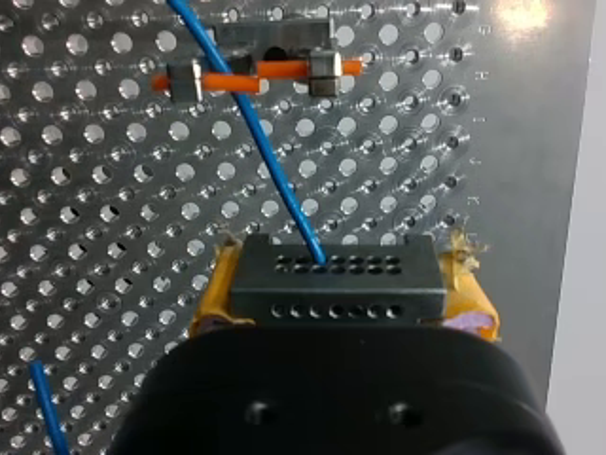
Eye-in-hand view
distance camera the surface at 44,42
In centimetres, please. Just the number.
26.4

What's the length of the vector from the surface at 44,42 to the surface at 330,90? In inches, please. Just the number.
8.3

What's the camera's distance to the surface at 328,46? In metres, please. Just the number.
0.138

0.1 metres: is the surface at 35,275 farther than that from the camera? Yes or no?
yes

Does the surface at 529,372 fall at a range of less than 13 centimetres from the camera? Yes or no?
no

